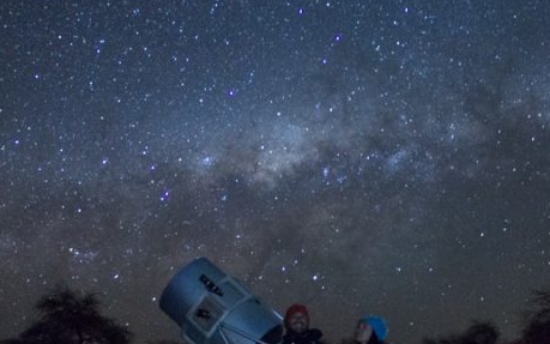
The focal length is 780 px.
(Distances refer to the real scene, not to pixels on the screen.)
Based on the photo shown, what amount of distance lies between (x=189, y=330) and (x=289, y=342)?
2869 millimetres

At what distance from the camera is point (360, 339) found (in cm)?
552

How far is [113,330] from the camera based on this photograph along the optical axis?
37646 mm

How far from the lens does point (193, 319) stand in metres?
8.21

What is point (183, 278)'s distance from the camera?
27.1 feet

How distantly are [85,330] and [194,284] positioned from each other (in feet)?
101

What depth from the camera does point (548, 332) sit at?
35235 mm

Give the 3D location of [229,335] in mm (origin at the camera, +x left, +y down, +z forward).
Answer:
(469, 1682, 8063)

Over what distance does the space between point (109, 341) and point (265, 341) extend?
30973 mm

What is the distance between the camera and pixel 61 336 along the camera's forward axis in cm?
3694

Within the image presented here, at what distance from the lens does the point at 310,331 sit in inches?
227

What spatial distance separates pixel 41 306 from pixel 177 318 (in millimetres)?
30994

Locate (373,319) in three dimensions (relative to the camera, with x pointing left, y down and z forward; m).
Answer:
(-0.71, 1.07, 5.63)

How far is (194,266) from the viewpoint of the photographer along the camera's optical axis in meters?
8.34

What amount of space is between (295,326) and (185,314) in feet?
9.10

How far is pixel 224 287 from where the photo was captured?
8278 millimetres

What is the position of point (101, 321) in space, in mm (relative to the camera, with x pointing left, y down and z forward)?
(8313, 7178, 37574)
